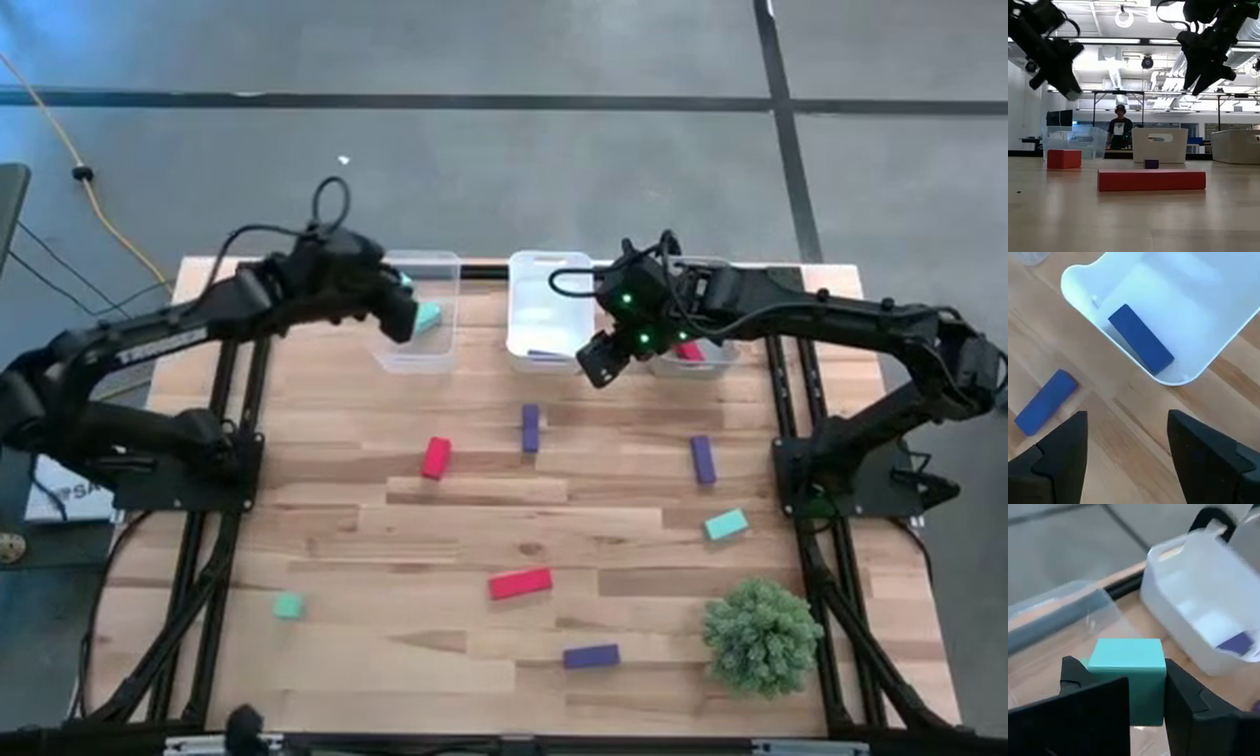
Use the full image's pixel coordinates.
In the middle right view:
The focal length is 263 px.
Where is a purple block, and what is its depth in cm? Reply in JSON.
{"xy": [1142, 339], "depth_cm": 26.1}
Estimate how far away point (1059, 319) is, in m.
0.302
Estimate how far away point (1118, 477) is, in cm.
26.3
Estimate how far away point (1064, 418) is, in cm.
28.4
